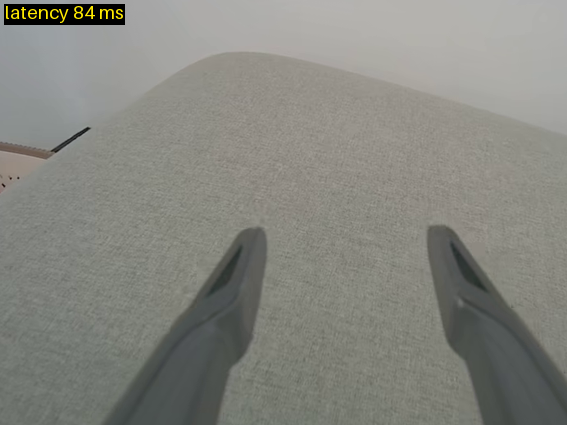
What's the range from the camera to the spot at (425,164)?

32.2 cm.

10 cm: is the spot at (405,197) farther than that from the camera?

Yes.

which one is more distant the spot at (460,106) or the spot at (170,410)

The spot at (460,106).

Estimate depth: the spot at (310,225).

26.4 cm.

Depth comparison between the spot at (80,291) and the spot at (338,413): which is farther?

The spot at (80,291).

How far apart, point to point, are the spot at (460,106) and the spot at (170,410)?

46.3 cm.

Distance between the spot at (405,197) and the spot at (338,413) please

15.9 cm.

